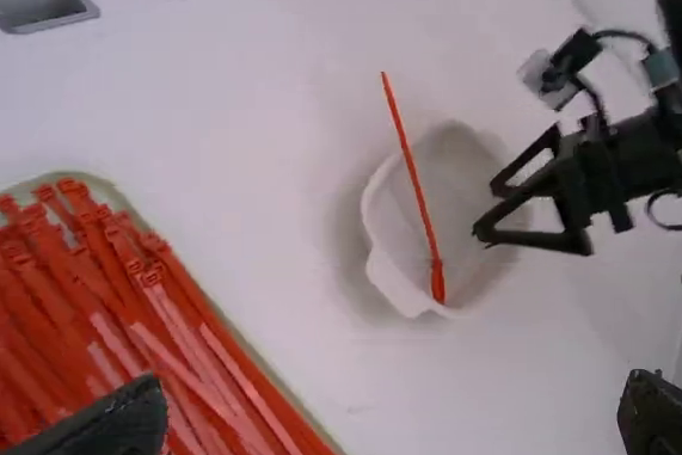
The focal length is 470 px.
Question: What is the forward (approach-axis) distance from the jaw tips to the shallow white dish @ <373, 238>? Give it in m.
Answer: 0.242 m

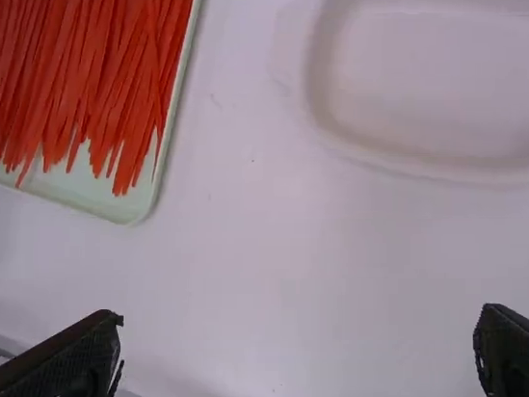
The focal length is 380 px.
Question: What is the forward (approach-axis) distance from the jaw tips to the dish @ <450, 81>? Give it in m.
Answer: 0.222 m

